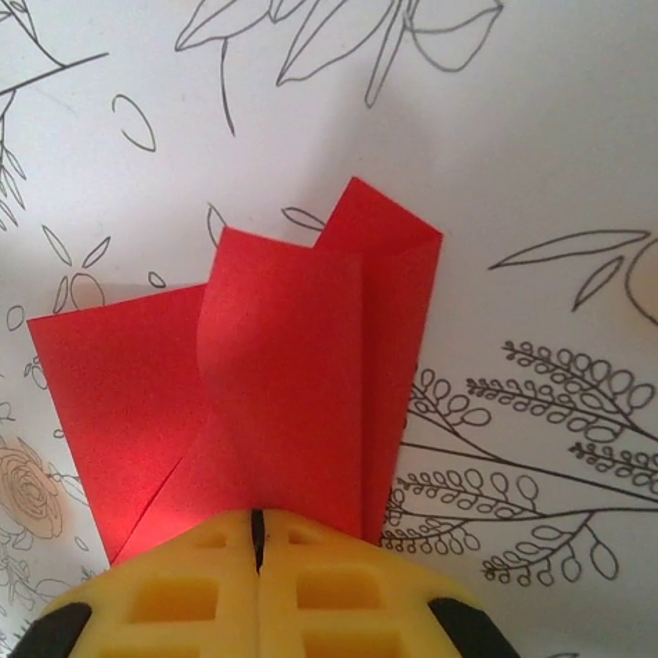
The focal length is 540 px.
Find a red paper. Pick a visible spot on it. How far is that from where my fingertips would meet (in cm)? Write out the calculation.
Where the fingertips would meet: at (258, 538), depth ≈ 9.3 cm
Red paper: at (252, 388), depth ≈ 8.4 cm
Forward = object depth - fingertip depth = 8.4 - 9.3 = -0.9 cm
Right of the fingertips ≈ -0.1 cm
Down from the fingertips ≈ -2.7 cm
Straight-line distance = sqrt(forward^2 + right^2 + down^2) = sqrt((-0.9)^2 + (-0.1)^2 + (-2.7)^2) = 2.8 cm
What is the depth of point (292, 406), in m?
0.081
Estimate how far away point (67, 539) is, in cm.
13.4
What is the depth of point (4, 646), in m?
0.178
